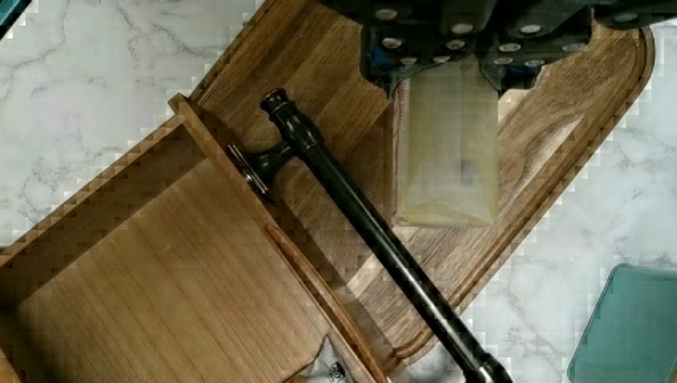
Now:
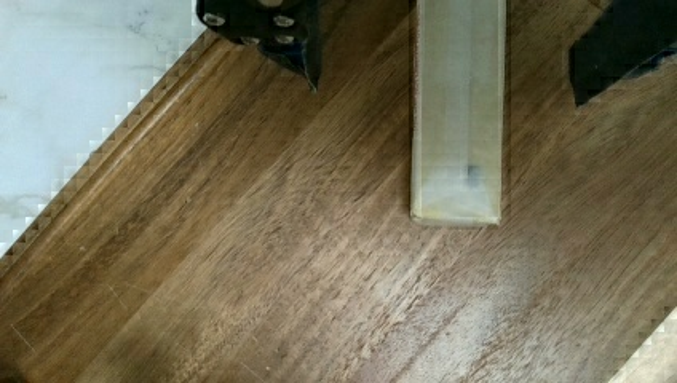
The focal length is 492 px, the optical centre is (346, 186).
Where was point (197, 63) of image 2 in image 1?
out of view
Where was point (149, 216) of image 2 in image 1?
[282, 45]
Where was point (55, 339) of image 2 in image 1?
[240, 106]
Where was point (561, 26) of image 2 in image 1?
out of view
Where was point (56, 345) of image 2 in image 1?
[241, 109]
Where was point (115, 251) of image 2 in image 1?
[267, 63]
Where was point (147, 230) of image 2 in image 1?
[282, 52]
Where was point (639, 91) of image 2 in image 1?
out of view
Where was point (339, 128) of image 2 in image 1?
out of view
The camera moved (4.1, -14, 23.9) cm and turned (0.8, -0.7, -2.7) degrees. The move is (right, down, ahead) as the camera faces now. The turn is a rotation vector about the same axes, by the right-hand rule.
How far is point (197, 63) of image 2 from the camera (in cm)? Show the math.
Match in image 1: out of view, so can't triangulate
Estimated depth ≈ 22.9 cm
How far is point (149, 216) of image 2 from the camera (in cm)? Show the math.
Match in image 1: (282, 45)
Lens distortion: small
Without the rotation = (282, 45) rotated by (-0.8, 0.7, 2.7) degrees = (295, 50)
Parallax in y = 50 - 216 = -166 px
Pixels from centre = 50 - 186 = -136 px
Depth = (focal length × move down - pixels from centre × move ahead) / parallax = (492 × (-14) - (-136) × 23.9) / (-166) = (-6888 - (-3250.4)) / (-166) = -3637.6 / (-166) = 21.9 cm
